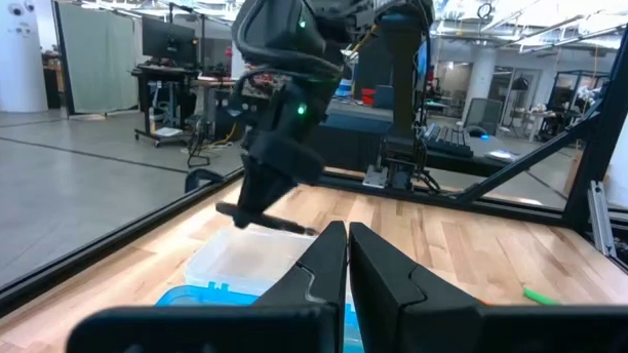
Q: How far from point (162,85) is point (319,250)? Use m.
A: roughly 4.259 m
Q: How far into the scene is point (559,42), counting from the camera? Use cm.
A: roughly 349.6 cm
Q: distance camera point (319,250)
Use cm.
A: roughly 8.2 cm
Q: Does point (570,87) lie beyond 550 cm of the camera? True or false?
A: false
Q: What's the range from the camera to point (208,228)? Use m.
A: roughly 0.522 m
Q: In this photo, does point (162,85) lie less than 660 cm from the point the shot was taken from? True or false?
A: true
